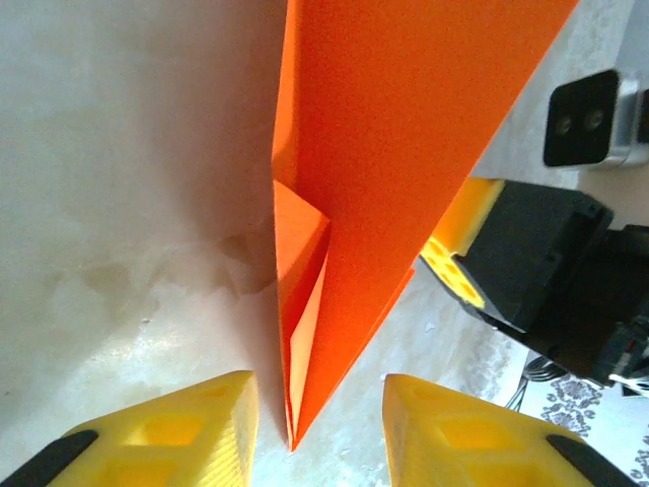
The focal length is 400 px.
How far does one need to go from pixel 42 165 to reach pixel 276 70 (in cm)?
6.5

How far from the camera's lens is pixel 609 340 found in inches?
5.45

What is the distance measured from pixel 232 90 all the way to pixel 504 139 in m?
0.230

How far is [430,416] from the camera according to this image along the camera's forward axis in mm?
69

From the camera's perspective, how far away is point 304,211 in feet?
0.372

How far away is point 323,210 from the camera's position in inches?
4.96

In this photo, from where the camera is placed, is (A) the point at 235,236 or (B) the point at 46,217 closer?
(B) the point at 46,217

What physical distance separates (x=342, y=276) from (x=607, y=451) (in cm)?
74.2

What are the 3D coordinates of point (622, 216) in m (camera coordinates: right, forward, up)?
(0.137, 0.178, 0.014)

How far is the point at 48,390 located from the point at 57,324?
1.6 centimetres

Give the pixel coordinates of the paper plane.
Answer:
(395,152)

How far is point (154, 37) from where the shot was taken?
8.6 cm

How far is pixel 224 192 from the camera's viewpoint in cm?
11.0

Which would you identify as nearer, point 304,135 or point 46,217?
point 46,217

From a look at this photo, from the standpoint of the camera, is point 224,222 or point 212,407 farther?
point 224,222

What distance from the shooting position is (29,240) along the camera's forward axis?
3.08 inches

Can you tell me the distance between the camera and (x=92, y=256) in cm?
8.8

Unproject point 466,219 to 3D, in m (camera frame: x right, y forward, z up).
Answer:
(0.056, 0.150, 0.010)
